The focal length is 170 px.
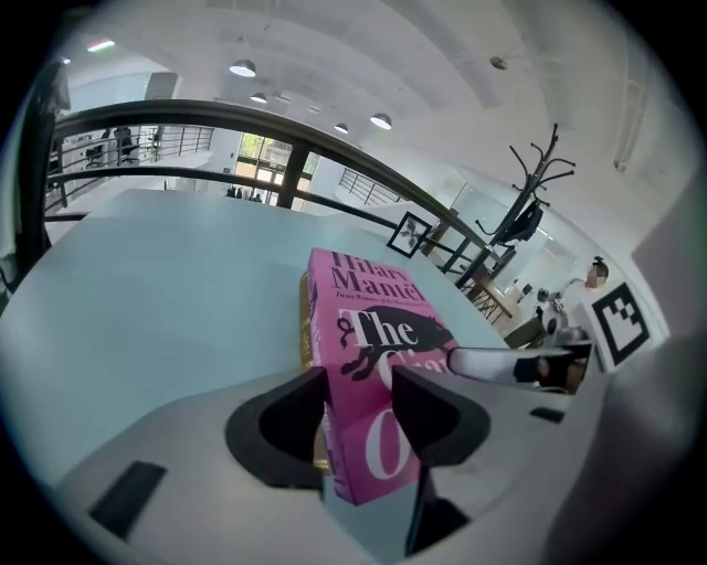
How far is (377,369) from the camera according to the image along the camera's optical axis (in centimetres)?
11.1

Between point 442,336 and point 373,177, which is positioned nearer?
point 442,336

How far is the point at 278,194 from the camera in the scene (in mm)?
554

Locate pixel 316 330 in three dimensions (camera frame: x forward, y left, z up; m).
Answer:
(0.121, 0.029, -0.036)

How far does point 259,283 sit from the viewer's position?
9.14 inches

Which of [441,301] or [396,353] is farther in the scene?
[441,301]

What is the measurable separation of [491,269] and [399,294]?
106.29 inches

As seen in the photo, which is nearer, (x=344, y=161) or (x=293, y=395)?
(x=293, y=395)

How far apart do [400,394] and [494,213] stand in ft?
17.450

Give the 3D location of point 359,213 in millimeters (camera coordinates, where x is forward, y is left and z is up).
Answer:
(768, -22, 335)

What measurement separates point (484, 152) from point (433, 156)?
1.267m

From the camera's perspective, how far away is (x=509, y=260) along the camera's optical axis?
2072 millimetres

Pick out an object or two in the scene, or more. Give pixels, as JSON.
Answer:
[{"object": "brown book", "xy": [303, 332]}]

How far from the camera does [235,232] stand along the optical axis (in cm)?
29.5

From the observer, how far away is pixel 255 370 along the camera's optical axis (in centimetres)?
14.4

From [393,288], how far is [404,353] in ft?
0.301

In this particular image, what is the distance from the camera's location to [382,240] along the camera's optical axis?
2.229 ft

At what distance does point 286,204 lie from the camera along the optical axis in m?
0.587
